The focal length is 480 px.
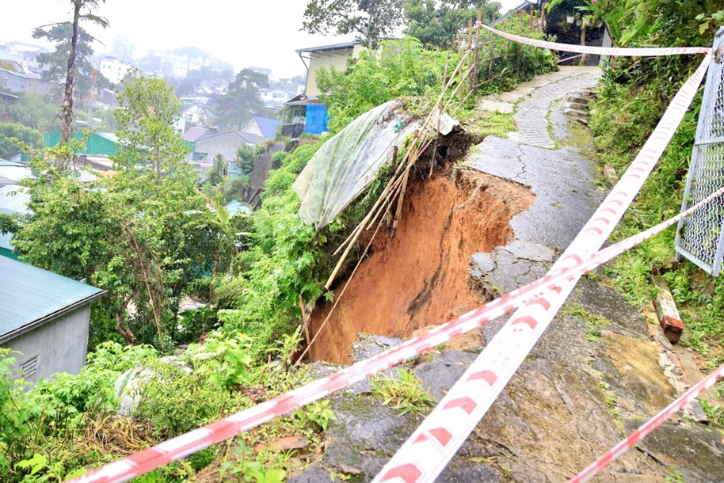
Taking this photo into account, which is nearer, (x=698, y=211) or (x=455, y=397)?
(x=455, y=397)

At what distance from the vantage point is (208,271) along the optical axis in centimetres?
1526

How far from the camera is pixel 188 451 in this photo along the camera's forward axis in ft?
3.77

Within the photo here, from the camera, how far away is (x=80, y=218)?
35.6 feet

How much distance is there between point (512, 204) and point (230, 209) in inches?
876

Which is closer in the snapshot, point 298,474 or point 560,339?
point 298,474

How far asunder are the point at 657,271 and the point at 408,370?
2792 millimetres

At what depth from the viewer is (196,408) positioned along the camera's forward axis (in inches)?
107

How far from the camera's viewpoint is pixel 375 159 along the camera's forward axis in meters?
5.87

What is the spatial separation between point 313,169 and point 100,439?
13.6 feet

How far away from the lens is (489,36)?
10211mm

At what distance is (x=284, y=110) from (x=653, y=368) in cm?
3226

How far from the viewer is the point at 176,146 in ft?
59.9

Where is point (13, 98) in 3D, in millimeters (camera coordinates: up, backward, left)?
(14811, -49378, 36136)

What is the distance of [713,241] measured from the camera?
12.0 feet

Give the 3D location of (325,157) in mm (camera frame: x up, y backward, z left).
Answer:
(1091, -6288, 472)

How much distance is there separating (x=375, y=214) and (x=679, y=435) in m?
3.76

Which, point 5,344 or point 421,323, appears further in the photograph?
point 5,344

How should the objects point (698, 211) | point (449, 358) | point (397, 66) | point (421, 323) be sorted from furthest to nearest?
point (397, 66), point (421, 323), point (698, 211), point (449, 358)

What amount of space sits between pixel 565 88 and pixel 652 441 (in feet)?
31.6

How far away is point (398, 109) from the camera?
679 centimetres

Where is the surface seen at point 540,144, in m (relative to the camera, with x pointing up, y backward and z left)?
(1.39, -6.93, -2.55)

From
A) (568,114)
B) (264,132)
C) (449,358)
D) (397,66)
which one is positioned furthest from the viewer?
(264,132)
